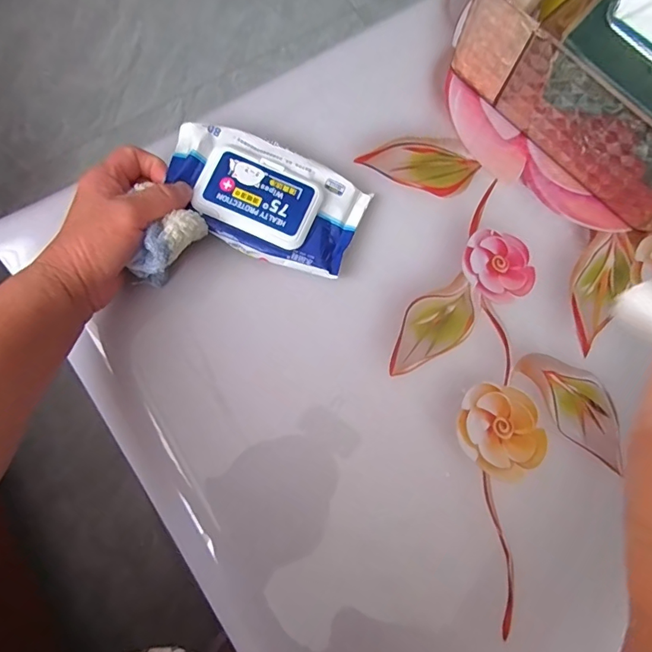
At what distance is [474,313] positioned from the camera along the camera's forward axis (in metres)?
0.375

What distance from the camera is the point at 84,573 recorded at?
27.75 inches

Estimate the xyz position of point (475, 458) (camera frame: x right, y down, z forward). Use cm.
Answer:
(11.5, 10.2, 35.2)

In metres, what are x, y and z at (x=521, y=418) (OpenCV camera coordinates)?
(0.153, 0.072, 0.360)

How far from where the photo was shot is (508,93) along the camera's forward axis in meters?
0.392

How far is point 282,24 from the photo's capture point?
0.932 m

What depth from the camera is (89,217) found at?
12.22 inches

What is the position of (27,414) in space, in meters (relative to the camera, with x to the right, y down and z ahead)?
(-0.189, 0.056, 0.291)

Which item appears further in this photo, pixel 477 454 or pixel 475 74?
pixel 475 74

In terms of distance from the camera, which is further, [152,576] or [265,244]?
[152,576]

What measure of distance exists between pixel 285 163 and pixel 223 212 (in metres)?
0.066

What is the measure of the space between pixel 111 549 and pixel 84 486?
0.108m

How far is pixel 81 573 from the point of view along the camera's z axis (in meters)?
0.705

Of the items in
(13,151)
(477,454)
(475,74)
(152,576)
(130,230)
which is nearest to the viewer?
(130,230)

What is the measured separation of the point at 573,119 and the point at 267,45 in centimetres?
74.9

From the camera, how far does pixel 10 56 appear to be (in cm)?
86.4

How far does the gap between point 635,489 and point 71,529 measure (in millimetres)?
765

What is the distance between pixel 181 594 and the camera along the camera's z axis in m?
0.716

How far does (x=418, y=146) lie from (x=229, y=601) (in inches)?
16.49

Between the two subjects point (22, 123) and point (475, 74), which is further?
point (22, 123)

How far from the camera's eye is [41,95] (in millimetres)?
865

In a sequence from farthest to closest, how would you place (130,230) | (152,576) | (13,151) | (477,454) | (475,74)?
(13,151) > (152,576) > (475,74) > (477,454) > (130,230)

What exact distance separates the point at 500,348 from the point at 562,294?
72 mm
